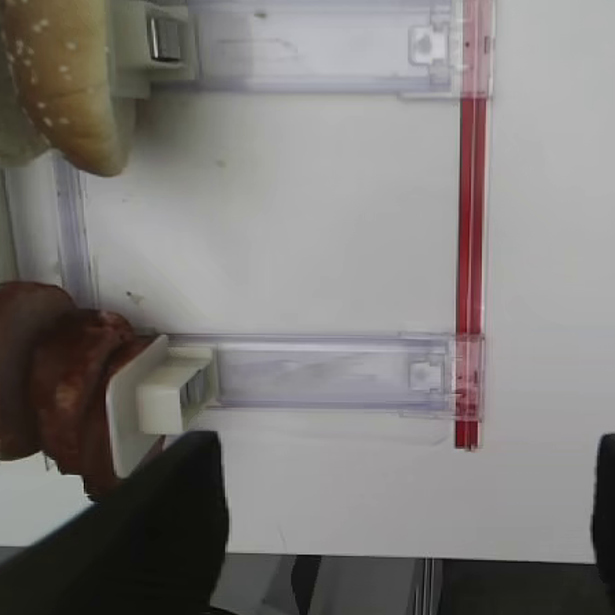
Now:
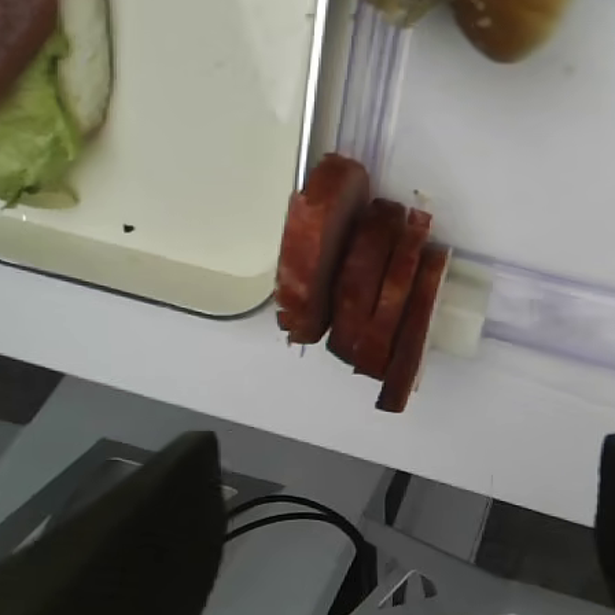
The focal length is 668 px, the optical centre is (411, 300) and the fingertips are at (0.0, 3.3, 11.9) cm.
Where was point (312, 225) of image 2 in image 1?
out of view
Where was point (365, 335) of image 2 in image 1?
[55, 438]
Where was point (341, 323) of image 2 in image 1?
[43, 432]
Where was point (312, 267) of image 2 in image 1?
out of view
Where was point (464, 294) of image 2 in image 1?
[174, 374]
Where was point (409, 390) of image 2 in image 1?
[114, 476]
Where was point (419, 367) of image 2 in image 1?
[113, 453]
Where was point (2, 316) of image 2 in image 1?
out of view
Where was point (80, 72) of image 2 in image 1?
out of view
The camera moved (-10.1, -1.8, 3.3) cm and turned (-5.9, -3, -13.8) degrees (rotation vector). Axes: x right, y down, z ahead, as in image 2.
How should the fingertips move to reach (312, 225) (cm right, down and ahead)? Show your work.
Same point in image 1: out of view, so can't triangulate
Estimated depth ≈ 19.5 cm
Right of the camera = (x − centre x) × depth ÷ focal length = (312 − 411) × 19.5 ÷ 668 = -2.9 cm
Down from the camera = (y − centre y) × depth ÷ focal length = (225 − 300) × 19.5 ÷ 668 = -2.2 cm
Offset = (right, down, depth) − fingertips = (-2.9, -2.2, 19.5) − (0.0, 3.3, 11.9) = (-2.9, -5.5, 7.6) cm
If I closed now, would that point be between the fingertips? no
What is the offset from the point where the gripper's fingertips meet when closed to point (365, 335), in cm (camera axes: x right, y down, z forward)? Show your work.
Same point in image 1: (55, 438)
Lens distortion: small
Without the rotation = (55, 438) rotated by (5.9, 3, 13.8) degrees = (88, 284)
Shift in x = 88 − 365 = -277 px
Pixels from centre = 88 − 411 = -323 px
Depth = (focal length × move right − pixels from centre × move ahead) ÷ shift = (668 × (-10.1) − (-323) × 3.3) ÷ (-277) = (-6746.8 − (-1065.9)) ÷ (-277) = -5680.9 ÷ (-277) = 20.5 cm
Right of the camera = (x − centre x) × depth ÷ focal length = (365 − 411) × 20.5 ÷ 668 = -1.4 cm
Down from the camera = (y − centre y) × depth ÷ focal length = (335 − 300) × 20.5 ÷ 668 = 1.1 cm
Offset = (right, down, depth) − fingertips = (-1.4, 1.1, 20.5) − (0.0, 3.3, 11.9) = (-1.4, -2.2, 8.6) cm
If I closed now, would that point be between the fingertips? no
